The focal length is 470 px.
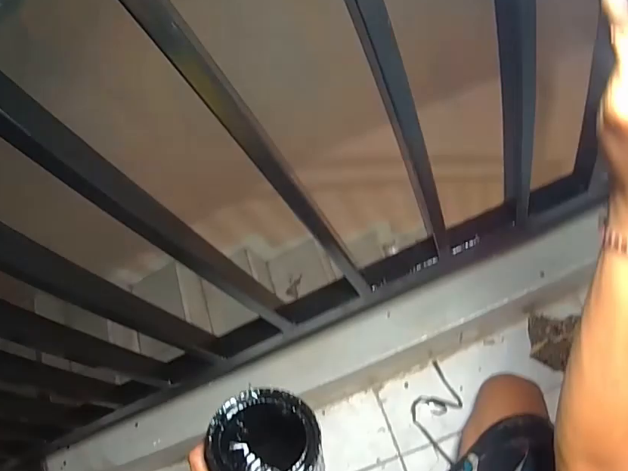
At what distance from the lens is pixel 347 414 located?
2.545ft

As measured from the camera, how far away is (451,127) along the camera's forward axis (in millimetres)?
1295

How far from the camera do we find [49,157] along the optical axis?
0.850ft

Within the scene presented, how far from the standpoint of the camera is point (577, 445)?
0.24 m

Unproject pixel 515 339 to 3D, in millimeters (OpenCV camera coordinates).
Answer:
(344, 170, 728)

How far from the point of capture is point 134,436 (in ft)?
2.48

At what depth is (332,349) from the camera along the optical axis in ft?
2.29

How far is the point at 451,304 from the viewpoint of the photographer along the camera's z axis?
2.177 ft

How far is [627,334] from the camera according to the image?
0.21 meters

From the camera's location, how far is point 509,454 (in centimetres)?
49.7
